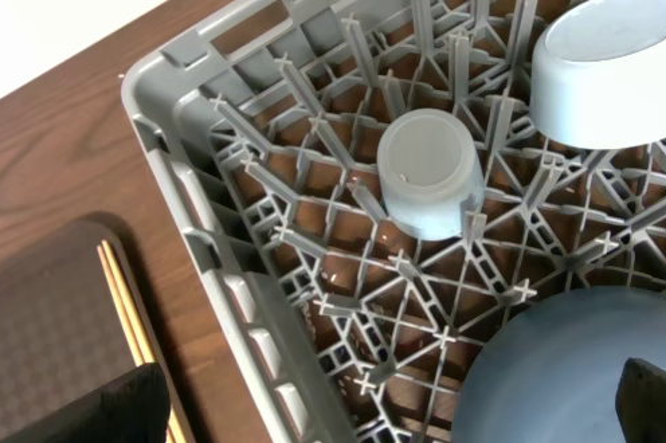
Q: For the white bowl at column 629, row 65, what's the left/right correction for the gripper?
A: right: 12.4 centimeters
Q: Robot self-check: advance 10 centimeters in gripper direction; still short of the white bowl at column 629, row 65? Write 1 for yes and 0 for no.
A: 1
